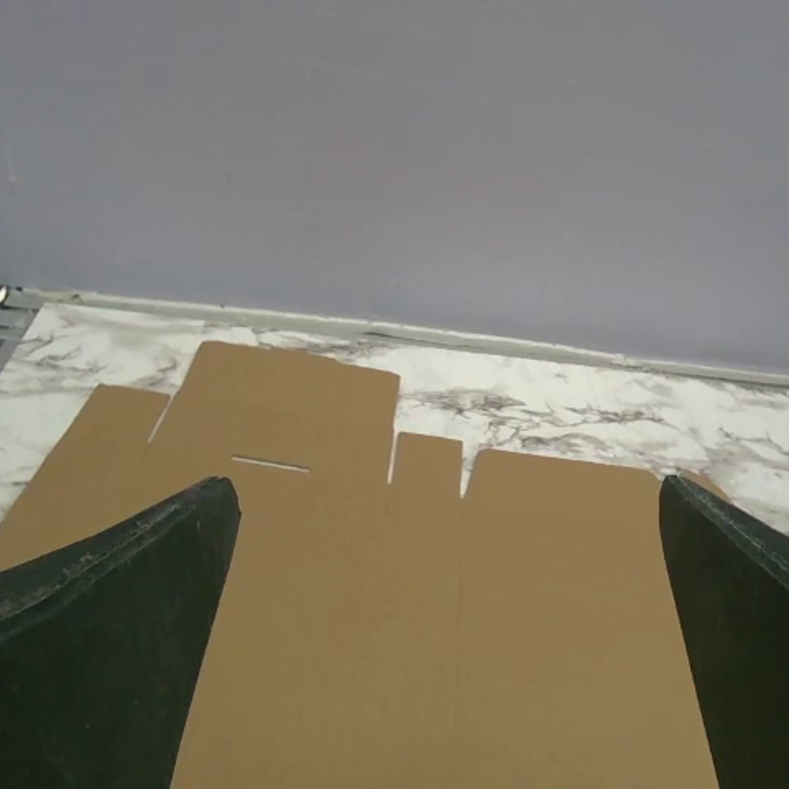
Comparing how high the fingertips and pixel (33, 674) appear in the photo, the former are higher.
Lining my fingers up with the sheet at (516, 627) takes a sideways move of 3.3 cm right.
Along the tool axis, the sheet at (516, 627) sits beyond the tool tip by 11.4 cm.
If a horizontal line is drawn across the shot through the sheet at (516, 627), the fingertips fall above it.
